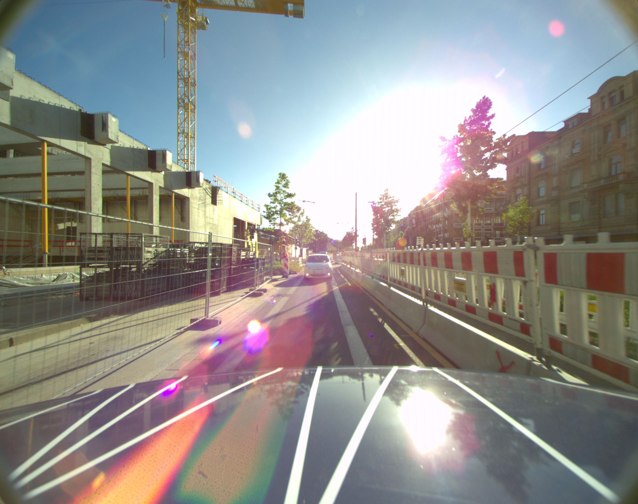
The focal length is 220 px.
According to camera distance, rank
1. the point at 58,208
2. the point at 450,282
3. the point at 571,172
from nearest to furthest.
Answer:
the point at 450,282 → the point at 58,208 → the point at 571,172

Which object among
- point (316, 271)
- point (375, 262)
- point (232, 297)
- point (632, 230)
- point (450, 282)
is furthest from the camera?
point (632, 230)

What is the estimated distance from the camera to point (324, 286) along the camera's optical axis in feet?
35.5

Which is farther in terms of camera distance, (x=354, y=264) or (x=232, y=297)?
(x=354, y=264)

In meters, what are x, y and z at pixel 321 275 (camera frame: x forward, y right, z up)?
(13.65, 0.09, -1.30)

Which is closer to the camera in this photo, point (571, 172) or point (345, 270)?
point (345, 270)

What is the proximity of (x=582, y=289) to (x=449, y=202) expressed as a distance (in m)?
6.91

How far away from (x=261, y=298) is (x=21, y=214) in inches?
1260

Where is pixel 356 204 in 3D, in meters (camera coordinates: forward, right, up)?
(31.13, 5.00, 7.00)

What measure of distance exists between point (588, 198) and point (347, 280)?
31.4m

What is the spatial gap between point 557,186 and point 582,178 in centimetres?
256

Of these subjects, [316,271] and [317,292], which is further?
[316,271]

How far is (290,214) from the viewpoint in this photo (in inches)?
724

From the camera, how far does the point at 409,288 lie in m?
4.76

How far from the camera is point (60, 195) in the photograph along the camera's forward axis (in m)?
22.6

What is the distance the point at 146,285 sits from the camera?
6.57 metres

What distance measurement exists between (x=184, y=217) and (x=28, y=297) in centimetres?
1525

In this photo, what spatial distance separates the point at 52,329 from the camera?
4.44 m

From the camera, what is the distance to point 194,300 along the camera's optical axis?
7.70 metres

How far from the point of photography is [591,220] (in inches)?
979

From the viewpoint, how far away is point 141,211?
21462mm

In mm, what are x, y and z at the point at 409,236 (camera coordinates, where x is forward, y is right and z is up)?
(69207, 27652, 5507)

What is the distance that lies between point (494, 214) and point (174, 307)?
3040 inches
